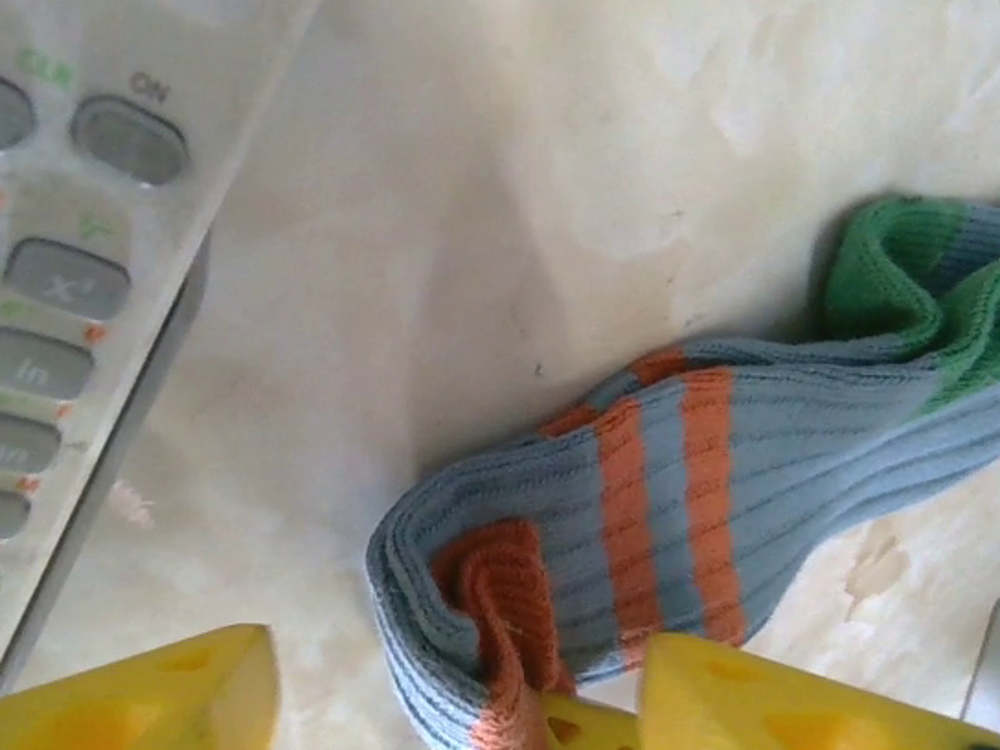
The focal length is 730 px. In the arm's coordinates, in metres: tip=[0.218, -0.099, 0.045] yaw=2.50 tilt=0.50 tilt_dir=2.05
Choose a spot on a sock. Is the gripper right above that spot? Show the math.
Sock: at (668, 506)
Going straight down, the gripper lands at: (393, 544)
Offset right in the picture: about 0.056 m
Offset up in the picture: about -0.016 m (measured parallel to the ground, though from here the point appears above the landing spot)
Picture right, in the arm's axes = (cos(yaw), sin(yaw)) = (cos(2.50), sin(2.50)) = (-0.801, 0.598)
Picture up, in the arm's axes = (-sin(yaw), cos(yaw)) = (-0.598, -0.801)
Move = offset right * picture right + offset up * picture up = 0.056 * (-0.801, 0.598) + (-0.016) * (-0.598, -0.801) = (-0.035, 0.046) m
New position = tip + move = (0.218, -0.099) + (-0.035, 0.046) = (0.183, -0.053) m
Length of the move = sqrt((-0.035)^2 + 0.046^2) = 0.058 m
Lined up (within 0.02 m)? 0.058 >= 0.02, so no
